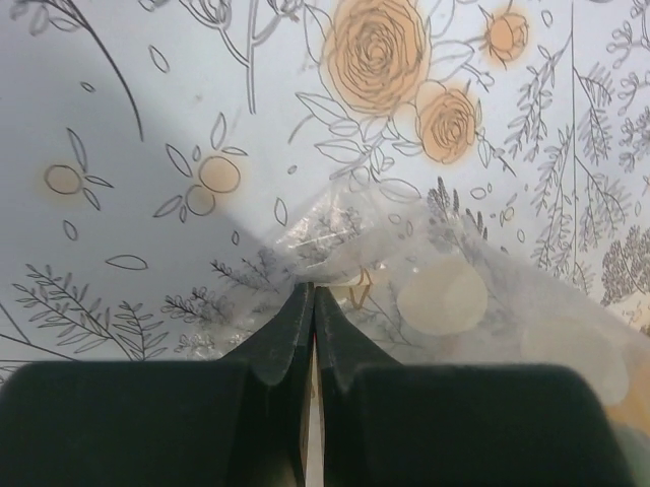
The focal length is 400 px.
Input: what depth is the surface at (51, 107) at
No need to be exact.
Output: Close to 10 centimetres.
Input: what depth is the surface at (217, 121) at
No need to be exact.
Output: Close to 12 centimetres.
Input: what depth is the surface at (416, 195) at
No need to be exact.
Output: Close to 16 centimetres.
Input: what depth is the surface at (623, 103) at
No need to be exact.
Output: Close to 19 centimetres.
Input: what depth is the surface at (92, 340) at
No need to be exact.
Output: Close to 13 centimetres.
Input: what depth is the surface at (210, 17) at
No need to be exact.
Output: Close to 11 centimetres.
